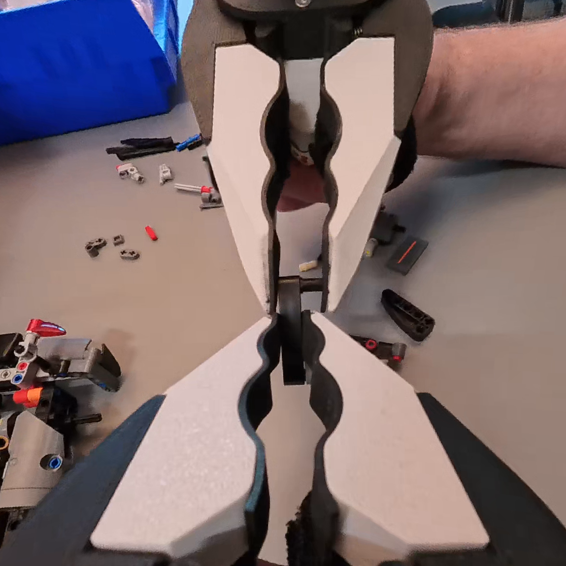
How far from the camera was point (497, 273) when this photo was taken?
0.267 meters

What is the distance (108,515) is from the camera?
0.062m

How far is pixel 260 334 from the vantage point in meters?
0.117

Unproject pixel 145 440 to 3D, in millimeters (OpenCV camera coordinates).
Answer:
(-28, 33, 78)

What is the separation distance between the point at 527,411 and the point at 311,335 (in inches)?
6.30

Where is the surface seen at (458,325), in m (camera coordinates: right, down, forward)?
(0.110, 0.028, 0.245)

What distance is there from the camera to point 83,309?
29.6cm

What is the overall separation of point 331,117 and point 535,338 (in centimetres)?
17.7

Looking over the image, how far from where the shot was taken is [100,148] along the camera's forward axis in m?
0.426

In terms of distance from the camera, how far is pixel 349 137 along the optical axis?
0.149 m

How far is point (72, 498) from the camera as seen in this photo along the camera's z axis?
0.065m

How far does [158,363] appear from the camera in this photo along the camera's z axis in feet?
0.840

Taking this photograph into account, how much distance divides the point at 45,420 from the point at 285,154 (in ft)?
0.611

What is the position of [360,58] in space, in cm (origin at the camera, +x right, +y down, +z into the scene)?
(2.8, -7.8, 16.0)

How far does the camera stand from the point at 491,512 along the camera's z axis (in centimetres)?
6.0
